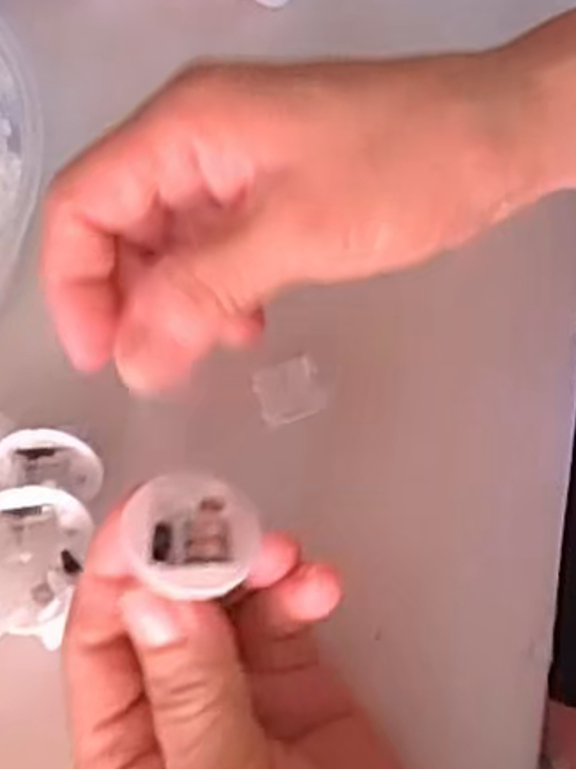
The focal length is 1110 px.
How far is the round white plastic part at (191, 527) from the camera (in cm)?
27.3
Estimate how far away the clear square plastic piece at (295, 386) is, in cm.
36.0
